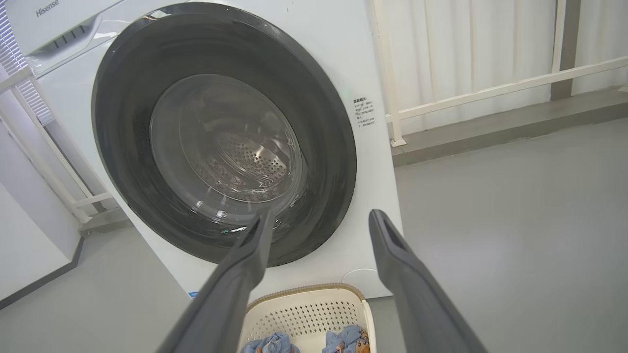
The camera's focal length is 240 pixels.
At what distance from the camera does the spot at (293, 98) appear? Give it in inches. 14.5 in
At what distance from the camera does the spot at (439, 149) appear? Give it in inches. 45.2 in
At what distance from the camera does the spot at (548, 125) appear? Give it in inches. 41.0 in
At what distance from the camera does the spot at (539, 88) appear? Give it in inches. 45.5 in
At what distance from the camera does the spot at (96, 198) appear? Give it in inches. 51.0 in
